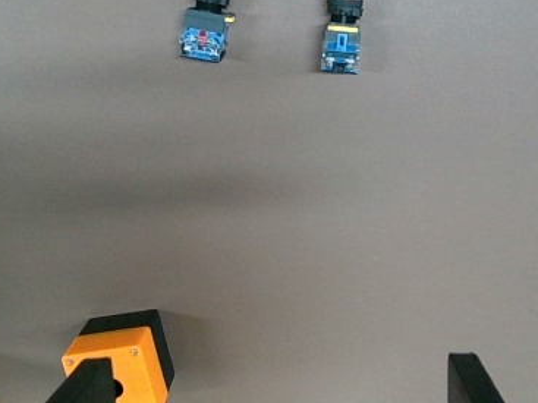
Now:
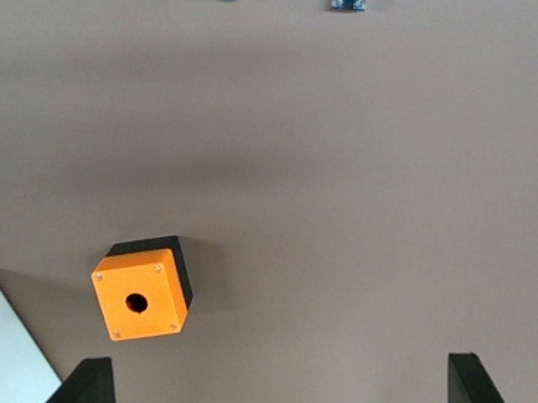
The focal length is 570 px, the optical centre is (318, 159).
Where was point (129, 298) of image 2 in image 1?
hidden
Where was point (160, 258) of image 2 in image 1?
[137, 339]
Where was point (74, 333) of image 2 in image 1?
out of view
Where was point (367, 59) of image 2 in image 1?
[359, 122]
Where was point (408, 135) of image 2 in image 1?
[404, 202]
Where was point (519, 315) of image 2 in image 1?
[526, 391]
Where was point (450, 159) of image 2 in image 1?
[450, 226]
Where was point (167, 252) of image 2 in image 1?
[146, 331]
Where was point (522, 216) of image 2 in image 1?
[528, 286]
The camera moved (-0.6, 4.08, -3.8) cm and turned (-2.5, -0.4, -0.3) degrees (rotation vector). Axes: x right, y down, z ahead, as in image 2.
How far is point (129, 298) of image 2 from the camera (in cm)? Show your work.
Match in image 1: hidden, so can't triangulate
Depth ≈ 55.2 cm
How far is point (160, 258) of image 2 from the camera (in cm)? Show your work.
Match in image 1: (137, 339)
Lens distortion: small
Corrected for the turn = (137, 339) rotated by (2.5, 0.4, 0.3) degrees = (143, 311)
Parallax in y = 311 − 258 = 53 px
Pixels from centre = 311 − 159 = 152 px
Depth = (focal length × move down − pixels from centre × move ahead) / parallax = (570 × 4.08 − 152 × (-3.8)) / 53 = (2325.6 − (-577.6)) / 53 = 2903.2 / 53 = 54.8 cm
